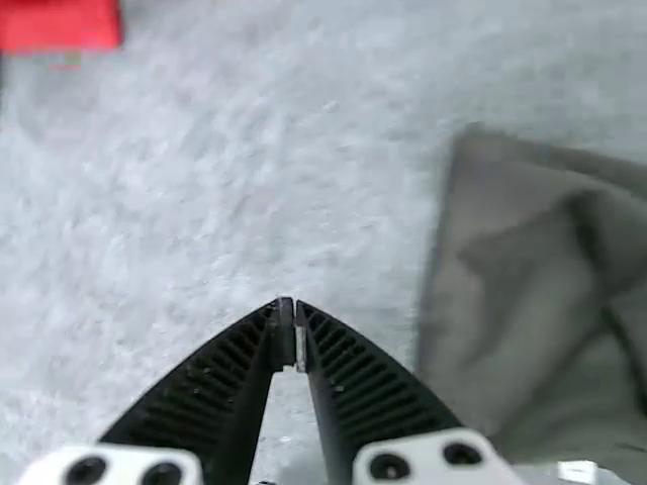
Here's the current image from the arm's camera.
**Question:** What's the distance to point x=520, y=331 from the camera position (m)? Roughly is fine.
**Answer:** about 0.23 m

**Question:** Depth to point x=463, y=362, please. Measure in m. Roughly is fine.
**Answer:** about 0.24 m

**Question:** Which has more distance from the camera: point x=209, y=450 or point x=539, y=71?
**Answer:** point x=539, y=71

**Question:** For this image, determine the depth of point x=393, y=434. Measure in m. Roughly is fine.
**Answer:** about 0.08 m

